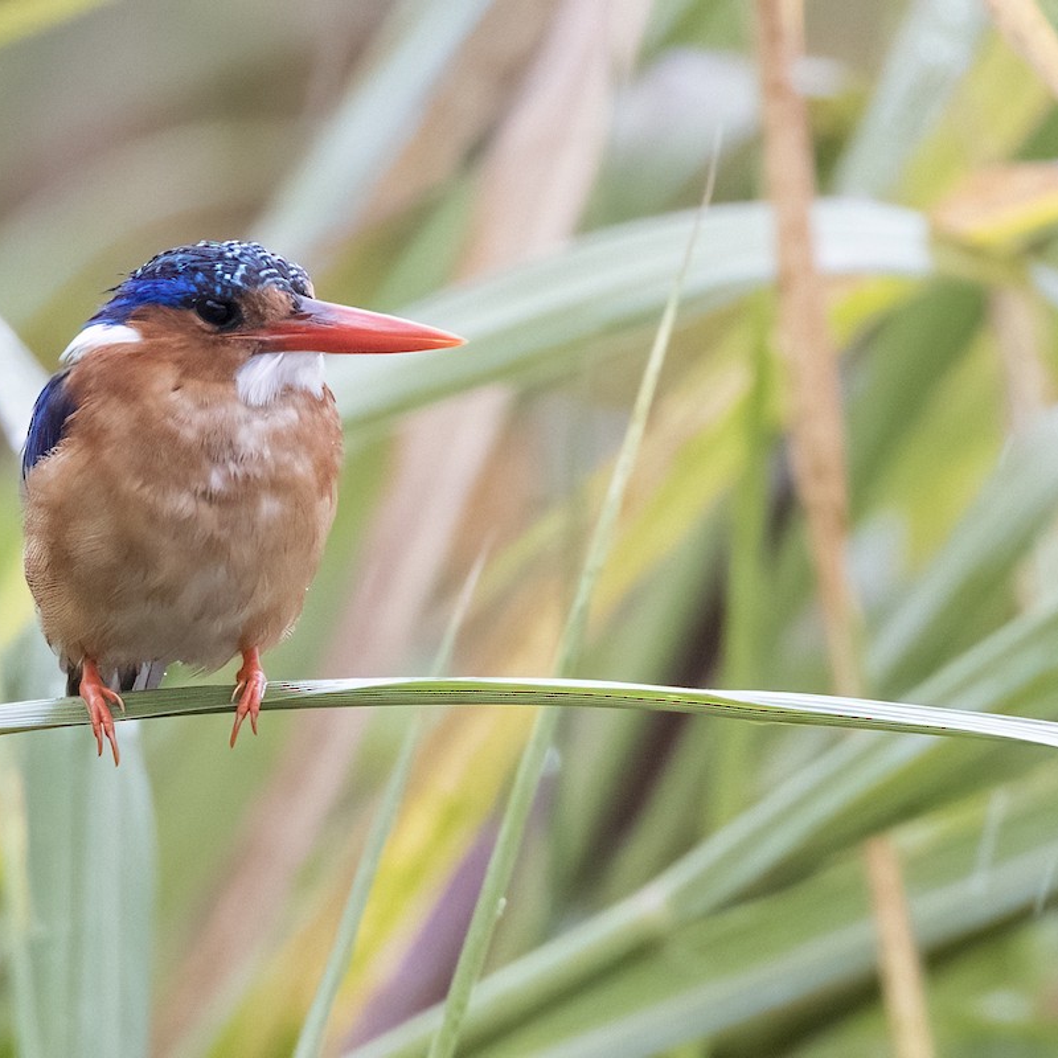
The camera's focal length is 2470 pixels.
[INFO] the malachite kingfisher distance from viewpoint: 0.37 m
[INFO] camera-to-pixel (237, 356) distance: 0.38 m
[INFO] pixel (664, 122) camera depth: 0.49 m
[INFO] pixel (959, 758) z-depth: 0.37 m
